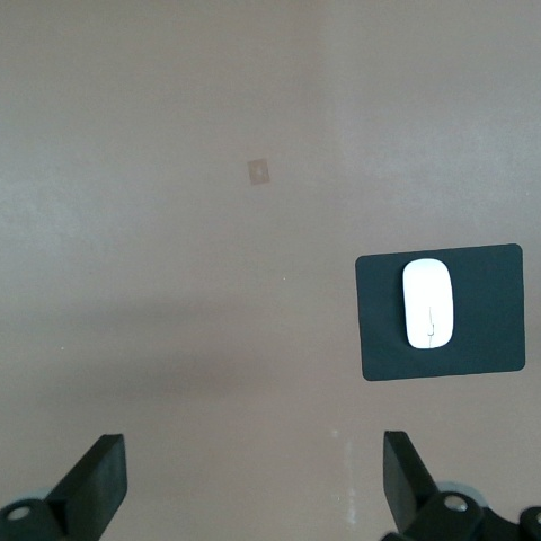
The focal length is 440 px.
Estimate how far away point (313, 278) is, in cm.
55.3
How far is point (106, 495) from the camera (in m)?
0.135
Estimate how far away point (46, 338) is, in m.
0.575
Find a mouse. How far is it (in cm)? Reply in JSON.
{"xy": [427, 278], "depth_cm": 53.4}
